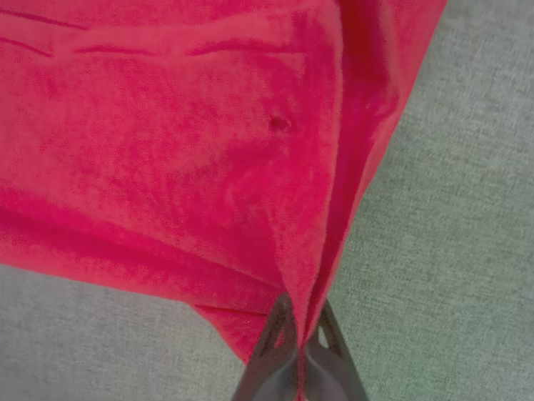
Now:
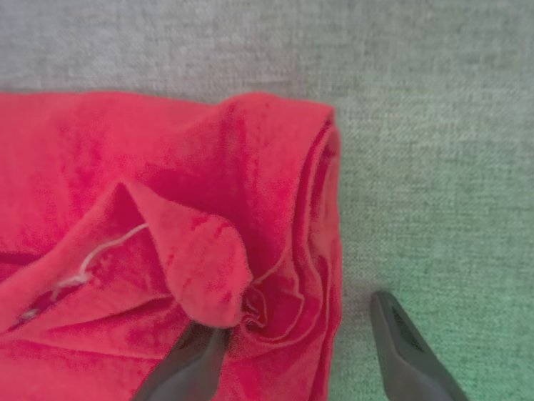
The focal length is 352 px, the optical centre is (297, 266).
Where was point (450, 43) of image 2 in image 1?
out of view
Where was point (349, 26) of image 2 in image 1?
out of view
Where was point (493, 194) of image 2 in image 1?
out of view
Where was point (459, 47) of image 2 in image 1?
out of view
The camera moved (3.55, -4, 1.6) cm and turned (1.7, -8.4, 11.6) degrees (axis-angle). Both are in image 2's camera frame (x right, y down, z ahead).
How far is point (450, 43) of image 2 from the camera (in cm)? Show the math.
In image 1: out of view, so can't triangulate
Estimated depth ≈ 7.7 cm
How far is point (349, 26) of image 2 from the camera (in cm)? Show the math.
In image 1: out of view, so can't triangulate
Estimated depth ≈ 7.9 cm
